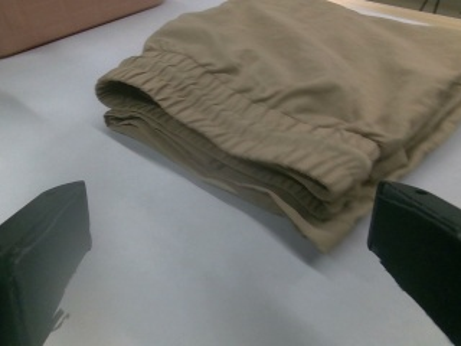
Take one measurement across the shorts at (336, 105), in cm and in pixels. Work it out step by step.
Actual size ≈ 20.1 cm
Edges: (177, 19), (426, 154)
Apparent size = √((426 − 177)² + (154 − 19)²) = 283 px
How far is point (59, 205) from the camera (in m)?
0.078
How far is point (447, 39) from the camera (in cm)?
24.8
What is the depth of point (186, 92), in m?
0.197
